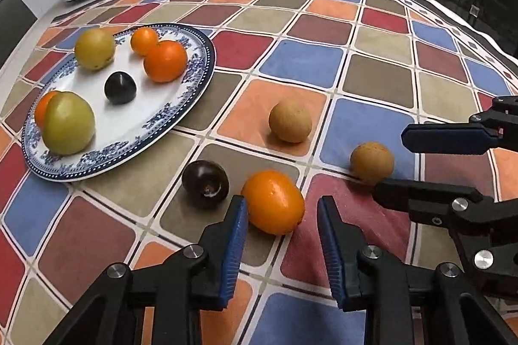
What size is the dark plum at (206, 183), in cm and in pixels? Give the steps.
Actual size ≈ 2.6 cm
Opposite edges: (195, 161), (217, 205)
Size in the image = sqrt((217 - 195)^2 + (205 - 161)^2) = 49 px
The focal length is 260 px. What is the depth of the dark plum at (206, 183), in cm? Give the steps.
Depth = focal length * actual size / size in the image = 260 * 2.6 / 49 = 13.8 cm
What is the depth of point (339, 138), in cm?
17.8
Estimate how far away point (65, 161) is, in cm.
14.6
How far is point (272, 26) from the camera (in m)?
0.28
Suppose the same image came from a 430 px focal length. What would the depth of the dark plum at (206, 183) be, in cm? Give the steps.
Depth = focal length * actual size / size in the image = 430 * 2.6 / 49 = 22.8 cm
